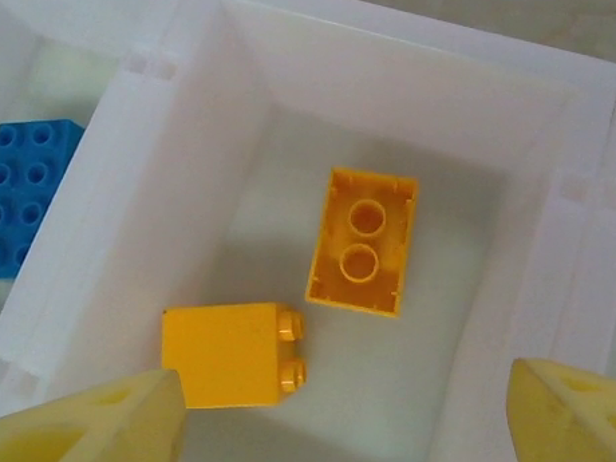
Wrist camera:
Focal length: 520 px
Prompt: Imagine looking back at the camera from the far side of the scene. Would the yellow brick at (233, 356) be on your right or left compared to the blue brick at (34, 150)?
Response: Left.

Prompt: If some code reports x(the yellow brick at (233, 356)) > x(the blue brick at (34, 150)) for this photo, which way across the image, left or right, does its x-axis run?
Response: Right.

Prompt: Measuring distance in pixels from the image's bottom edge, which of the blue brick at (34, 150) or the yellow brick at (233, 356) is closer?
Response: The yellow brick.

